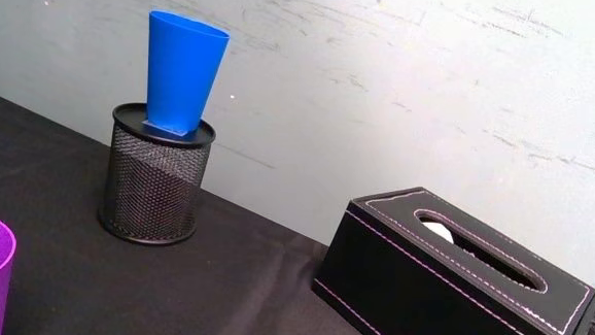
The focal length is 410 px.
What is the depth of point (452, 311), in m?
0.28
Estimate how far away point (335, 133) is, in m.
0.65
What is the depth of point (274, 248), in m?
0.41
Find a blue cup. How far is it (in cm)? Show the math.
Pixel: (187, 48)
Edges: (148, 64), (211, 86)
Apparent size = sqrt((211 - 148)**2 + (86 - 64)**2) = 67 px
Real size ~ 5.1 cm
Distance from the camera = focal length * real size / apparent size = 410 * 5.1 / 67 = 31.2 cm
